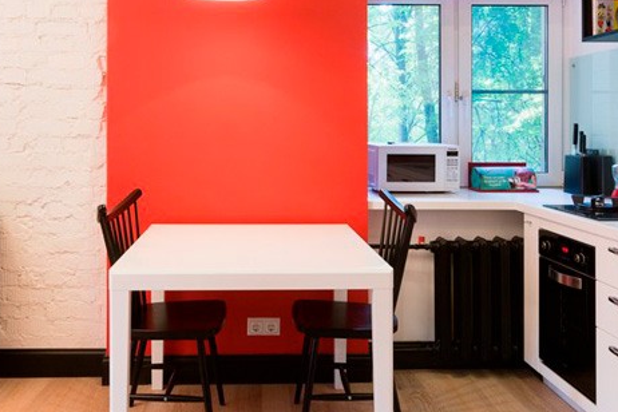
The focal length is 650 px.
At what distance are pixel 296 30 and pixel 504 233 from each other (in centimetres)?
142

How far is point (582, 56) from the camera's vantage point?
3.57 m

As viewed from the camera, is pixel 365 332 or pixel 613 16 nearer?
pixel 365 332

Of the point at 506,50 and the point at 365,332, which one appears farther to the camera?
the point at 506,50

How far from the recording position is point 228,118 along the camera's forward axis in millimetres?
2898

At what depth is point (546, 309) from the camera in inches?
116

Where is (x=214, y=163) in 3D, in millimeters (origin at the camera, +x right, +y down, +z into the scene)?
(-427, -191, 2908)

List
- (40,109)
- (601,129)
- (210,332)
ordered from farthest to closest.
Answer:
(601,129), (40,109), (210,332)

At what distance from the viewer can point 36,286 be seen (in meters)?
2.98

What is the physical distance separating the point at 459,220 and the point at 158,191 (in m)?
1.45

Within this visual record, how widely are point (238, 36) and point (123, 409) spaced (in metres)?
1.67

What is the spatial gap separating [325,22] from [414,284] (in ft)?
4.33

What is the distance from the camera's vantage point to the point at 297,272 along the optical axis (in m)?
1.99

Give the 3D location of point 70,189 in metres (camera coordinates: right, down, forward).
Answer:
(-1.12, -0.08, 2.96)

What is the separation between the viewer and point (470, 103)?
12.1ft

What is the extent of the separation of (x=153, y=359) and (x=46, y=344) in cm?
56

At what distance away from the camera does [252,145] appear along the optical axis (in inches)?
115

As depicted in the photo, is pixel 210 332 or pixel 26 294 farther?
pixel 26 294

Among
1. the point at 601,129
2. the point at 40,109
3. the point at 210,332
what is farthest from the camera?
the point at 601,129

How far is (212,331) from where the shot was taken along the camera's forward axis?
2327 mm

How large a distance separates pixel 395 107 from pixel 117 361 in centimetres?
226

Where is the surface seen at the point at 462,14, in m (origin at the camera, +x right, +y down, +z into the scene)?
(0.84, -1.06, 3.65)

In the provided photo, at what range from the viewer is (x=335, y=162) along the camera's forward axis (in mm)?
2970
